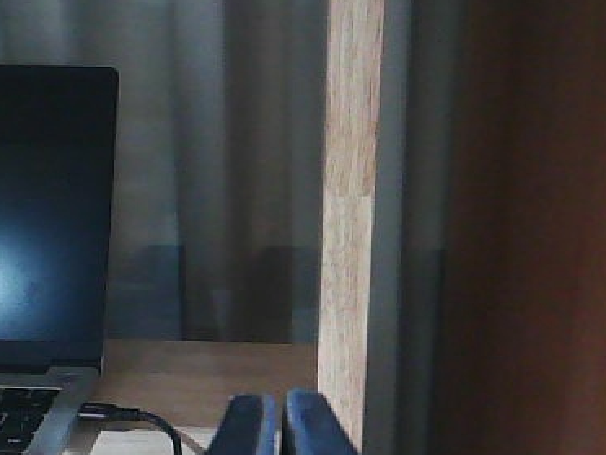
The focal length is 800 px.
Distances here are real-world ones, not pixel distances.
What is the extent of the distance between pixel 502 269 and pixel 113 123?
12.11 inches

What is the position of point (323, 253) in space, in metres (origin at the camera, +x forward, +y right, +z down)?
(0.291, 0.007, 0.010)

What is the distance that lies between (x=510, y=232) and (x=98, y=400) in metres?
0.315

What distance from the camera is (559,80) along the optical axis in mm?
510

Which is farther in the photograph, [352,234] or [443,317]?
[443,317]

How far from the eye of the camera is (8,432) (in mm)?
457

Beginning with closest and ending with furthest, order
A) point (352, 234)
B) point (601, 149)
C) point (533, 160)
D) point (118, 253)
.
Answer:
point (352, 234) < point (601, 149) < point (533, 160) < point (118, 253)

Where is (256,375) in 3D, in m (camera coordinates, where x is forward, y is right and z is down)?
(0.570, -0.034, 0.106)

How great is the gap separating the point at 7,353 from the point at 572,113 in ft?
1.290

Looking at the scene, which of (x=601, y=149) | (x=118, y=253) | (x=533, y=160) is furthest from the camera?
(x=118, y=253)

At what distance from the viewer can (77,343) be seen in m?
0.538

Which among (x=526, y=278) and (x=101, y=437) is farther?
(x=526, y=278)

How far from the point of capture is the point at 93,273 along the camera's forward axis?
546 millimetres

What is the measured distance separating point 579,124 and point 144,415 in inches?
12.27

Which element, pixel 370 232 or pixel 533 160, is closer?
pixel 370 232

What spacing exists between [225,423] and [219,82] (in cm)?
58.8

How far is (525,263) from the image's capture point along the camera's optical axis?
1.843ft

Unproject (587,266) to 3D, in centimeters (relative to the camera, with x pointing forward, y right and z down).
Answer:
(46.5, 16.1, 2.3)

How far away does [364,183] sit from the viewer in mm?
280

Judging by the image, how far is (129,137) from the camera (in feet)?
2.174

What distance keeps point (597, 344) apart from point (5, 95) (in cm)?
41.9

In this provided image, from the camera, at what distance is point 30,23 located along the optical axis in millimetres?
644

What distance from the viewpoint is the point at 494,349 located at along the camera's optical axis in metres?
0.642
